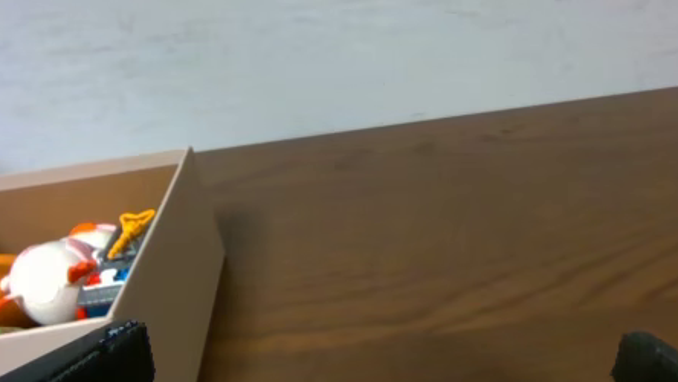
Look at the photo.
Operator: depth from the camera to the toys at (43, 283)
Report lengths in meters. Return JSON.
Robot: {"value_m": 0.315}
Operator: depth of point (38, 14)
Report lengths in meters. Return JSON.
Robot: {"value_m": 0.544}
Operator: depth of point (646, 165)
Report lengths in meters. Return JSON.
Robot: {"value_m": 0.456}
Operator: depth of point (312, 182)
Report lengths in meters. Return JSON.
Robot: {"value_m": 0.519}
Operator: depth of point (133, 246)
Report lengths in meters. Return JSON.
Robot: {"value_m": 0.330}
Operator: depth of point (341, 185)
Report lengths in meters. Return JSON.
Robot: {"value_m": 0.507}
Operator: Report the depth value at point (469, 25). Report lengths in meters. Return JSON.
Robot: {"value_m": 0.556}
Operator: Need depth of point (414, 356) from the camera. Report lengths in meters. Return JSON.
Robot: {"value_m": 0.308}
